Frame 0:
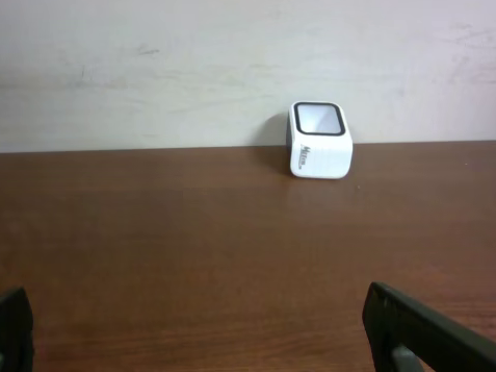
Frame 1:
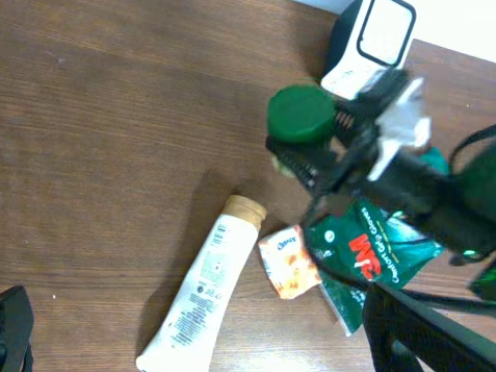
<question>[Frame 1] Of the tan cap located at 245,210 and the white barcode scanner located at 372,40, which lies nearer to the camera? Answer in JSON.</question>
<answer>{"value": "tan cap"}</answer>
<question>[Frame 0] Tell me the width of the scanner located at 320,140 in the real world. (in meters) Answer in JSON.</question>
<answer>{"value_m": 0.094}</answer>
